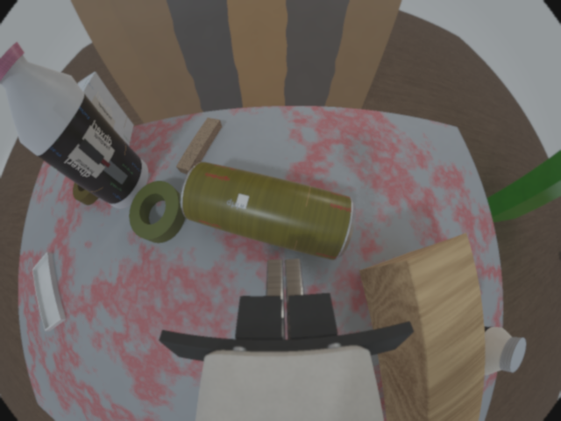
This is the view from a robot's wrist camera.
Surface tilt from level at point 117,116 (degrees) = 90
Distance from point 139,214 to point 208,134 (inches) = 4.4
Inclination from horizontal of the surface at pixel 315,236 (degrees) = 40
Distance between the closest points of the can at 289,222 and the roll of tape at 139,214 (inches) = 0.5
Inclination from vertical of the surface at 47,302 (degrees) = 90
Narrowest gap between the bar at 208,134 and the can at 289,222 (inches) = 1.0
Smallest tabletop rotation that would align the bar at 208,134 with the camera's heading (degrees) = 18
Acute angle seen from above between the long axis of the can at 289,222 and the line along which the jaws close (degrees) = 17
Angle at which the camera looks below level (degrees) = 71
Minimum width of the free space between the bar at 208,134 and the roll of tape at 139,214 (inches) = 0.8
